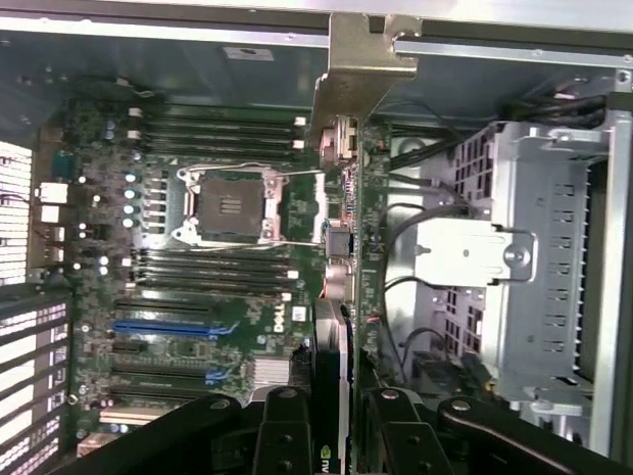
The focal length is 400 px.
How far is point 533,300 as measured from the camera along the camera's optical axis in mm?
291

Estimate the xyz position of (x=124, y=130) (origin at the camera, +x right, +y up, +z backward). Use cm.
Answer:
(-17.8, 9.9, -36.9)

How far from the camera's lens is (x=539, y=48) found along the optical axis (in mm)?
225

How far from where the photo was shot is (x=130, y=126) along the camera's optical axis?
0.362 meters

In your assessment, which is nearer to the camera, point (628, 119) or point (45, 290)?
point (628, 119)

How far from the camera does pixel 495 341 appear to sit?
0.292 m

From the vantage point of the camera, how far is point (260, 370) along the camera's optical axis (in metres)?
0.366

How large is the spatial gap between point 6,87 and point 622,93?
38.7 cm

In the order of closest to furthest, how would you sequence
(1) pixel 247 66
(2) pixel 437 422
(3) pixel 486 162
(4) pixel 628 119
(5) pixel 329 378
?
1. (2) pixel 437 422
2. (5) pixel 329 378
3. (4) pixel 628 119
4. (1) pixel 247 66
5. (3) pixel 486 162

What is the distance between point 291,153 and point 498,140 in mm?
172

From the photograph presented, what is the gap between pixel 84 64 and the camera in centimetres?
28.5

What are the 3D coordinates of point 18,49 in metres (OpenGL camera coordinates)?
(-0.195, 0.123, -0.261)

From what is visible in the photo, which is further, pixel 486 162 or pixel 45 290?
pixel 45 290

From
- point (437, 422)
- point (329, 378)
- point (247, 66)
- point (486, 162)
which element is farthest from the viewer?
point (486, 162)

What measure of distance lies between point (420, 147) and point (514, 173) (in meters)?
0.113

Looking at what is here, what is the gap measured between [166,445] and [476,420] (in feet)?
0.228

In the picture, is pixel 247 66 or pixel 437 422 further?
pixel 247 66

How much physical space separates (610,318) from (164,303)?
1.107 feet

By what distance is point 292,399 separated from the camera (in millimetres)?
102

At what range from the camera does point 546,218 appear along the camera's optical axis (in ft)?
0.956

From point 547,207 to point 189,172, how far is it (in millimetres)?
298

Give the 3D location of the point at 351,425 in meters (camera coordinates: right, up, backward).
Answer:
(0.011, -0.058, -0.123)

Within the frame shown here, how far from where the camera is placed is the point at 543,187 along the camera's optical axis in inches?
11.46
